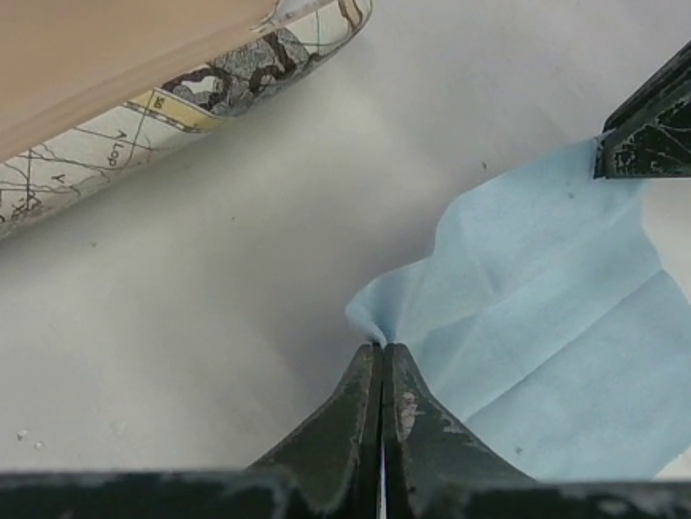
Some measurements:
**Question:** Would you say the spot at pixel (151, 437) lies more than 3 inches from where the camera is? Return a boolean.
**Answer:** True

**Question:** Length of the straight line joining the spot at pixel (596, 245) and the spot at pixel (370, 330)? Use inches. Leave out the unit.
**Answer:** 3.7

**Question:** Which one is deeper in the image, the spot at pixel (394, 316) or the spot at pixel (596, 245)?
**Answer:** spot at pixel (596, 245)

**Question:** Between the spot at pixel (23, 210) and the spot at pixel (358, 443), how far is it? Use inches. Leave out the unit.
**Answer:** 4.1

